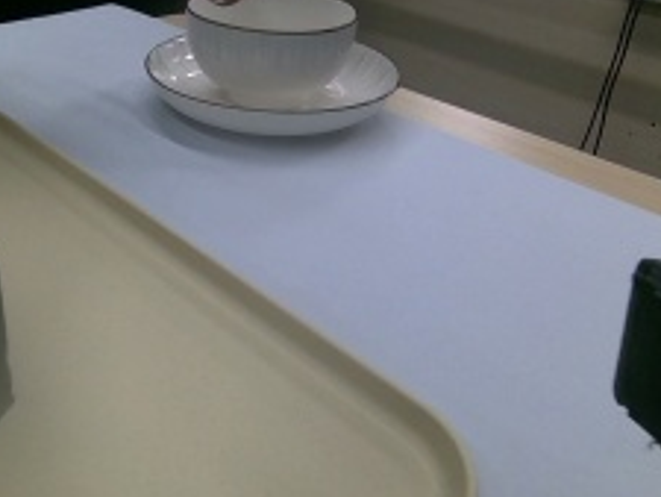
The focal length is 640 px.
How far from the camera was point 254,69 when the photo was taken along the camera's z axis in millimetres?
391

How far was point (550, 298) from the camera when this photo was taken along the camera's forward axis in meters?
0.31

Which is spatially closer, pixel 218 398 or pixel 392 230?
pixel 218 398

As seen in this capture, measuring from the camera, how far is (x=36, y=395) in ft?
0.72

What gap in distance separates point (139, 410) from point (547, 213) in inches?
10.11

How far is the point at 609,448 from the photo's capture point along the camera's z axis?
0.785 feet

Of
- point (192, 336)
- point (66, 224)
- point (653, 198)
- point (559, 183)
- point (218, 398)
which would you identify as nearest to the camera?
point (218, 398)

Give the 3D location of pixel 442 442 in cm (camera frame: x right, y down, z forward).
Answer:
(3.6, 6.3, 21.6)

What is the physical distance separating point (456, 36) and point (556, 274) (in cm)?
136.5

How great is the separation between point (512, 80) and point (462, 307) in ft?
4.47

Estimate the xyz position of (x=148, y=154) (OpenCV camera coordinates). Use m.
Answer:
(-0.113, -0.058, 0.386)

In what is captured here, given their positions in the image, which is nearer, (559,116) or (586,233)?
(586,233)

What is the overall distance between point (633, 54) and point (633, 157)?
22.2cm

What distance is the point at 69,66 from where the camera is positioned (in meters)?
0.49

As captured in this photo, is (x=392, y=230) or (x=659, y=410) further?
(x=392, y=230)

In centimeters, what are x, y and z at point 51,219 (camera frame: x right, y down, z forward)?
(-14.0, -1.5, 30.7)

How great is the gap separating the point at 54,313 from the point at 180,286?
5.4 cm

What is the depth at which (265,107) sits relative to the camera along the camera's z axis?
0.42m

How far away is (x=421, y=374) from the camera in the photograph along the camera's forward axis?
257 millimetres

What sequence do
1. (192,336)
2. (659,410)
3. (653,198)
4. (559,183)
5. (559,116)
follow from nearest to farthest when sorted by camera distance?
1. (659,410)
2. (192,336)
3. (559,183)
4. (653,198)
5. (559,116)

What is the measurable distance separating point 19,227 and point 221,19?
219 millimetres

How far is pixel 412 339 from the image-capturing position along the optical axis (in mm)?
274

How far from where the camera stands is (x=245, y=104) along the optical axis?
42.0 centimetres
